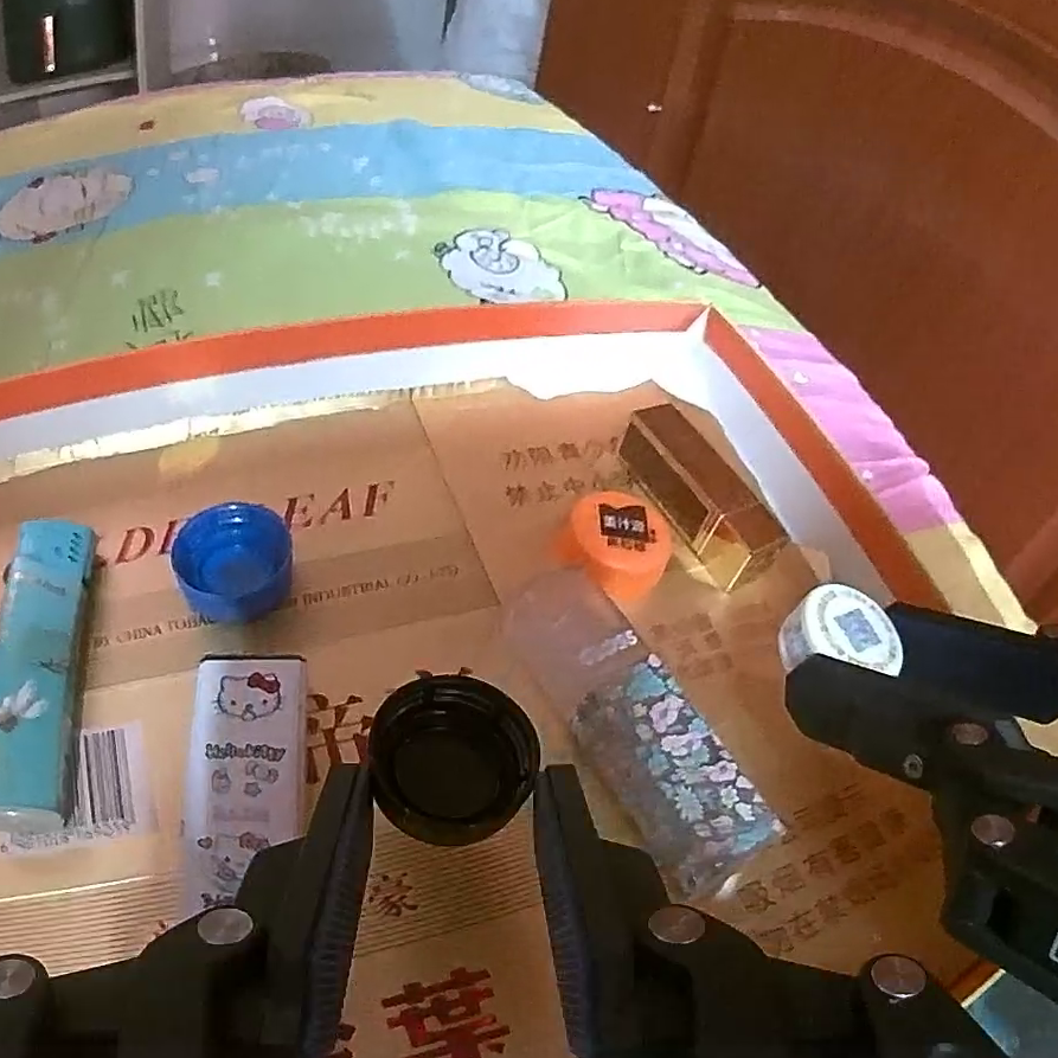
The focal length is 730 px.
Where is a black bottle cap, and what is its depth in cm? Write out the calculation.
Location: (456, 760)
Edge pixels: (454, 674), (454, 846)
Span in pixels = 846 - 674 = 172 px
Real span ≈ 3.1 cm
Depth = focal length × real span / span in pixels = 730 × 3.1 / 172 = 13.2 cm
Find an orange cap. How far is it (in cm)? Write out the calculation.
Location: (614, 544)
Edge pixels: (575, 503), (660, 576)
Span in pixels = √((660 - 575)² + (576 - 503)²) = 112 px
Real span ≈ 3.0 cm
Depth = focal length × real span / span in pixels = 730 × 3.0 / 112 = 19.6 cm
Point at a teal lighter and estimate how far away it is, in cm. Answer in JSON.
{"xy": [36, 674], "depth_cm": 14.8}
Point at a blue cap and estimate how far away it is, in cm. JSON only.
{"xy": [231, 562], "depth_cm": 17.9}
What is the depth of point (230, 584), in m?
0.178
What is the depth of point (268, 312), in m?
0.258
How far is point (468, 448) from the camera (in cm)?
22.2
